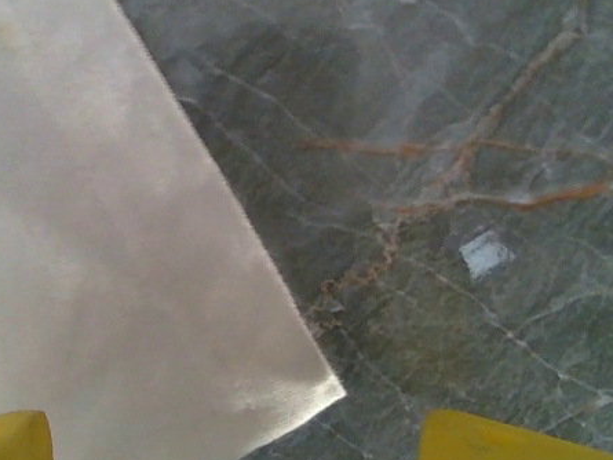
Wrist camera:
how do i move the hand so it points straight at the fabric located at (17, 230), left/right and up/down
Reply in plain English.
Needs 4.2 cm to the left and 2.7 cm up to point at the fabric.

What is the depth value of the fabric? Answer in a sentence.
The fabric sits about 10.4 cm away.

